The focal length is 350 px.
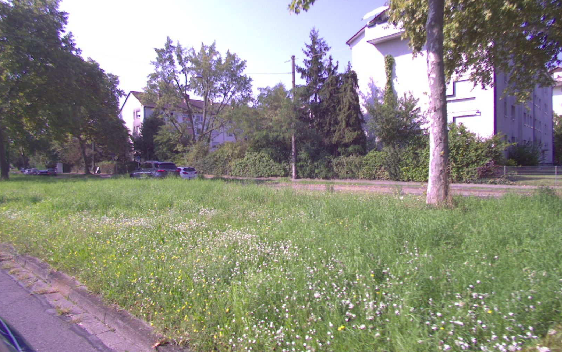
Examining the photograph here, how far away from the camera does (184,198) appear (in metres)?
10.3

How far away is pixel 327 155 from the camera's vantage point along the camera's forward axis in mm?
30870

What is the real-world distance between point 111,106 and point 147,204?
58538 mm

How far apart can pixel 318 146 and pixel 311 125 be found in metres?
3.06

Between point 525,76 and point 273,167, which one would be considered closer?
point 525,76

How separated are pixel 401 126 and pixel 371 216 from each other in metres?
21.5

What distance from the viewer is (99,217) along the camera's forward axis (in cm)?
761

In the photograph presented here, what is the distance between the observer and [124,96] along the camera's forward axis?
63.3m

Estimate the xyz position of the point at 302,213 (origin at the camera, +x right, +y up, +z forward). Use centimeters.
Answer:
(47, -78, 748)

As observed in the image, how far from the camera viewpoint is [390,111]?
84.7 ft

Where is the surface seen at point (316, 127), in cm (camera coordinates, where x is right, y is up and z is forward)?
(306, 410, 2996)

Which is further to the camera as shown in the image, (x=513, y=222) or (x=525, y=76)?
(x=525, y=76)

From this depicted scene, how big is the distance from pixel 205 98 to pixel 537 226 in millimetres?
45027

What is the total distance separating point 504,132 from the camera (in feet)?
92.4

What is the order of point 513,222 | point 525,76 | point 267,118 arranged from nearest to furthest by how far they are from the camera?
point 513,222, point 525,76, point 267,118

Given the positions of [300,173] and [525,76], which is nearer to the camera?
[525,76]

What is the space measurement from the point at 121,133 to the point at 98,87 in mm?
28963

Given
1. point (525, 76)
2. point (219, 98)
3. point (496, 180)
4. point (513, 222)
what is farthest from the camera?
point (219, 98)

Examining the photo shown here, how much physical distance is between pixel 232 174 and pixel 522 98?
27.6 metres

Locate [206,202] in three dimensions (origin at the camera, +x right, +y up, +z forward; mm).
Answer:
(-1876, -640, 8861)

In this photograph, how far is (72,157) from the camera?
71.0m

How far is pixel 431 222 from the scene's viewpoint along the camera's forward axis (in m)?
5.26

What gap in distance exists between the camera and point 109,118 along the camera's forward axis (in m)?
63.0
